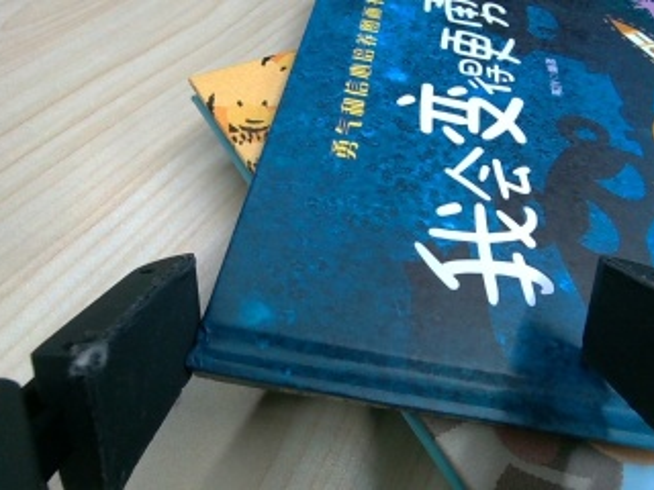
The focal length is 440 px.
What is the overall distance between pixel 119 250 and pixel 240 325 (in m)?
0.078

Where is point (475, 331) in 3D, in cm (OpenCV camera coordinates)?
(3.1, 1.8, 9.0)

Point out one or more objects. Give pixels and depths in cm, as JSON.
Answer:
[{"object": "top book", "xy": [411, 205], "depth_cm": 10.5}]

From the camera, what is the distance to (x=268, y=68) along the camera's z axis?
15.2 centimetres

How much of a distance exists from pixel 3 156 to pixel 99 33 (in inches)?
3.01

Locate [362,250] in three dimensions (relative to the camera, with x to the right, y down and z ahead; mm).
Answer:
(8, 1, 98)

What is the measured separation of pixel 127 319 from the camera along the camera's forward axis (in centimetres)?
6.6

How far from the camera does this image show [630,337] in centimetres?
7.6

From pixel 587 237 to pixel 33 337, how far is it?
15.1cm

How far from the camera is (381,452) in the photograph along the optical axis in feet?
0.396

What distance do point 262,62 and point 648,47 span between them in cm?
15.7

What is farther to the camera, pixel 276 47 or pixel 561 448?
pixel 276 47

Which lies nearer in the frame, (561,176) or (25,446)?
(25,446)

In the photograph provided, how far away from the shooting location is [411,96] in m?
0.135

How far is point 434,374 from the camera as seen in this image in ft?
0.278

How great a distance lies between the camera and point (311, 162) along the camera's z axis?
11.1 cm

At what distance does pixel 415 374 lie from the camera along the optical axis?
0.085 meters

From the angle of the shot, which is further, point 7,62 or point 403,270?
point 7,62
